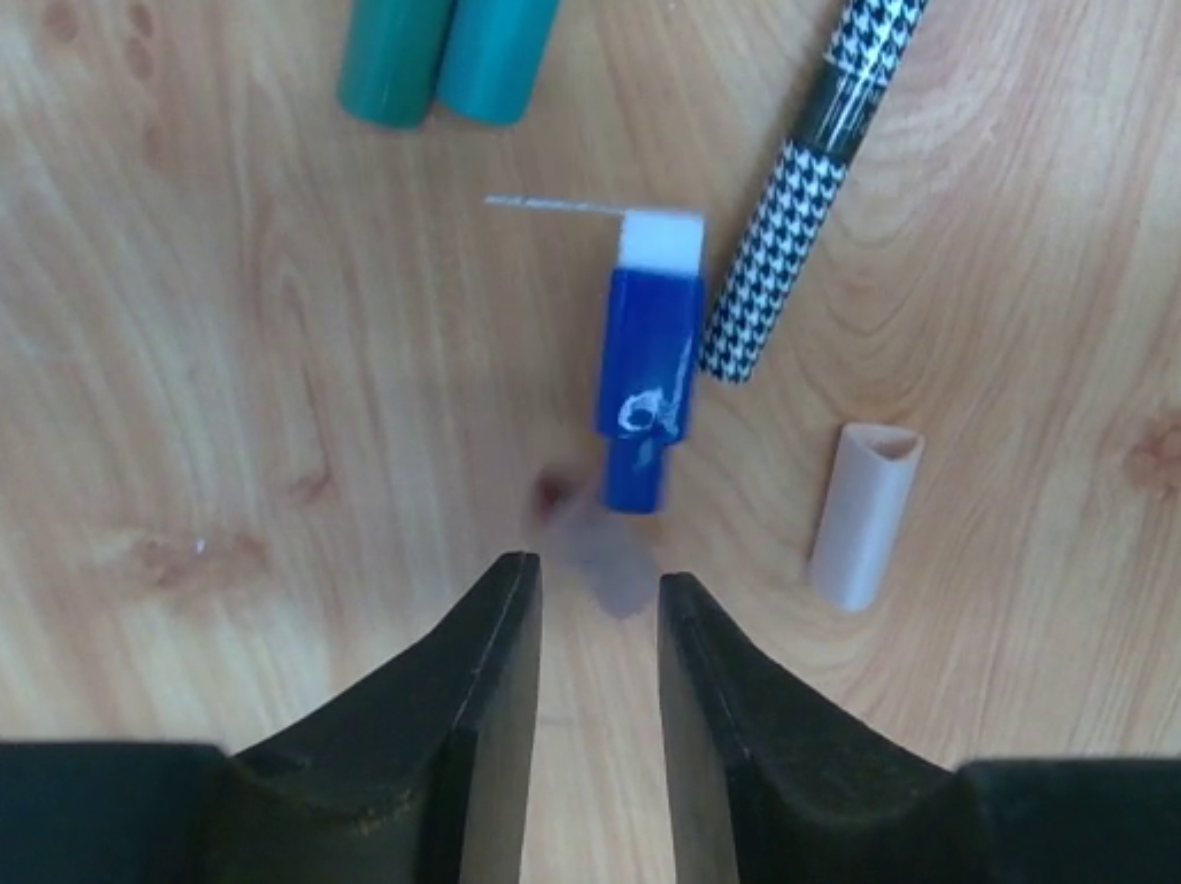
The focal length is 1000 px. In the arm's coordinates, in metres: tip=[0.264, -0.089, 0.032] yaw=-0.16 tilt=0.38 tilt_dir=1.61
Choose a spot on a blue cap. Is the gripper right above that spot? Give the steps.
Blue cap: pixel (633, 478)
Spot straight below the gripper: (606, 504)
Gap right in the picture: about 0.004 m
Gap up in the picture: about 0.013 m
Picture right, in the arm's axes = (cos(yaw), sin(yaw)) = (cos(-0.16), sin(-0.16)) = (0.987, -0.159)
Picture up, in the arm's axes = (-sin(yaw), cos(yaw)) = (0.159, 0.987)
Move = gap right * picture right + gap up * picture up = 0.004 * (0.987, -0.159) + 0.013 * (0.159, 0.987) = (0.006, 0.012) m
New position = tip + move = (0.264, -0.089) + (0.006, 0.012) = (0.270, -0.077) m
Length of the move = sqrt(0.006^2 + 0.012^2) = 0.013 m
Lined up (within 0.02 m)? 0.013 < 0.02, so yes
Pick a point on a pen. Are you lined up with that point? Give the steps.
Pen: pixel (793, 187)
Spot straight below the gripper: (606, 504)
Gap right in the picture: about 0.024 m
Gap up in the picture: about 0.057 m
Picture right, in the arm's axes = (cos(yaw), sin(yaw)) = (cos(-0.16), sin(-0.16)) = (0.987, -0.159)
Picture up, in the arm's axes = (-sin(yaw), cos(yaw)) = (0.159, 0.987)
Move = gap right * picture right + gap up * picture up = 0.024 * (0.987, -0.159) + 0.057 * (0.159, 0.987) = (0.033, 0.052) m
New position = tip + move = (0.264, -0.089) + (0.033, 0.052) = (0.297, -0.037) m
Length of the move = sqrt(0.033^2 + 0.052^2) = 0.062 m
Lined up (within 0.02 m)? 0.062 >= 0.02, so no
